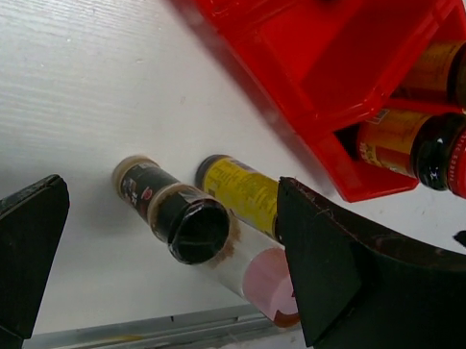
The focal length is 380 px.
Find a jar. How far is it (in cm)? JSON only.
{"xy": [447, 151], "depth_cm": 28.5}
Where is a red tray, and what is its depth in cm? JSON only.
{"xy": [330, 60], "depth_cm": 35.7}
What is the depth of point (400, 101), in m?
0.36
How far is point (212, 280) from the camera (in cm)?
37.5
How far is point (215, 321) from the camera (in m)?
0.40
